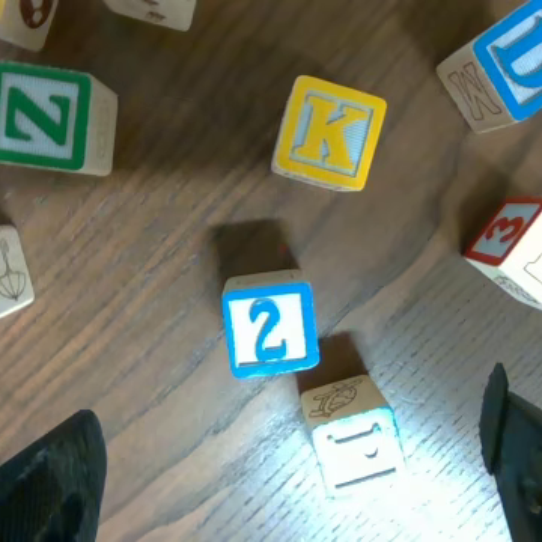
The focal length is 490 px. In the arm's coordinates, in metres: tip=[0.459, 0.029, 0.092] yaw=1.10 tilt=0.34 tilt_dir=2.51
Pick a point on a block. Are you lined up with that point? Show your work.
Block: at (330, 128)
Spot straight below the gripper: (273, 355)
Offset right in the picture ≈ 0.017 m
Offset up in the picture ≈ 0.074 m
Picture right, in the arm's axes = (cos(yaw), sin(yaw)) = (cos(1.10), sin(1.10)) = (0.454, 0.891)
Picture up, in the arm's axes = (-sin(yaw), cos(yaw)) = (-0.891, 0.454)
Move = offset right · picture right + offset up · picture up = 0.017 · (0.454, 0.891) + 0.074 · (-0.891, 0.454) = (-0.058, 0.049) m
Target = tip + move = (0.459, 0.029) + (-0.058, 0.049) = (0.401, 0.078) m
Length of the move = √((-0.058)² + 0.049²) = 0.076 m
Lined up (within 0.02 m)? 0.076 ≥ 0.02, so no
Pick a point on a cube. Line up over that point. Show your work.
Cube: at (518, 66)
Spot straight below the gripper: (273, 355)
Offset right in the picture ≈ 0.078 m
Offset up in the picture ≈ 0.095 m
Picture right, in the arm's axes = (cos(yaw), sin(yaw)) = (cos(1.10), sin(1.10)) = (0.454, 0.891)
Picture up, in the arm's axes = (-sin(yaw), cos(yaw)) = (-0.891, 0.454)
Move = offset right · picture right + offset up · picture up = 0.078 · (0.454, 0.891) + 0.095 · (-0.891, 0.454) = (-0.049, 0.113) m
Target = tip + move = (0.459, 0.029) + (-0.049, 0.113) = (0.410, 0.142) m
Length of the move = √((-0.049)² + 0.113²) = 0.123 m
Lined up before the move (within 0.02 m)? 0.123 ≥ 0.02, so no
